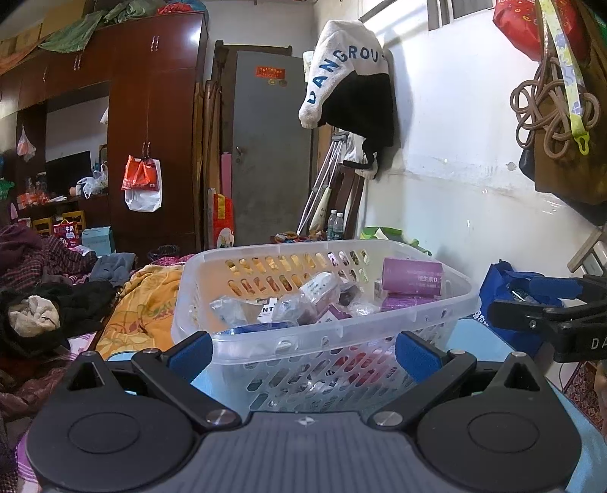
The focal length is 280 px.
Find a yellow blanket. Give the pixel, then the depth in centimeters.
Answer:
(148,303), 91.3 centimeters

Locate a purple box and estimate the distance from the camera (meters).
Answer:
(412,277), 0.272 meters

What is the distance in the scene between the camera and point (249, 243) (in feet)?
8.81

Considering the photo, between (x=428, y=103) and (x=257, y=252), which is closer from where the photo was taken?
(x=257, y=252)

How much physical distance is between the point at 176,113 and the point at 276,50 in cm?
122.0

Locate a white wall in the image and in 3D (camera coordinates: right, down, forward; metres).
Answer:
(474, 159), at (0.578, -0.372, 0.776)

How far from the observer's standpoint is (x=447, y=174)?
917 millimetres

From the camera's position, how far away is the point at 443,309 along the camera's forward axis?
217 millimetres

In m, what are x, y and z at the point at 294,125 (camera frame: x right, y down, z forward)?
(-0.089, -1.356, 2.409)

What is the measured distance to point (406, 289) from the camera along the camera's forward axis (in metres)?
0.28

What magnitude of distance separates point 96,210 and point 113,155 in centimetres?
49.9

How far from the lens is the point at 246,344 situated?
0.569ft

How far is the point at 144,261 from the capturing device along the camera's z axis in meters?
2.17

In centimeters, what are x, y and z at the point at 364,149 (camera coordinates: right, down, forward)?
(28.8, -57.0, 123.8)

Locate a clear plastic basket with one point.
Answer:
[342, 338]

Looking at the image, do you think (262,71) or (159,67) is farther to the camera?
(262,71)

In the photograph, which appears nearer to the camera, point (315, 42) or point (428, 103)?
point (428, 103)

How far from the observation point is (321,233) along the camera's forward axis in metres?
1.83

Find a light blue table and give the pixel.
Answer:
(470,334)

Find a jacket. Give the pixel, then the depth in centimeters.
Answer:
[353, 83], 107.0 centimeters

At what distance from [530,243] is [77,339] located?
1447mm

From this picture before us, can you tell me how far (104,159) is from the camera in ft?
6.89

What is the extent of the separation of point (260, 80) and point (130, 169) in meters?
1.40
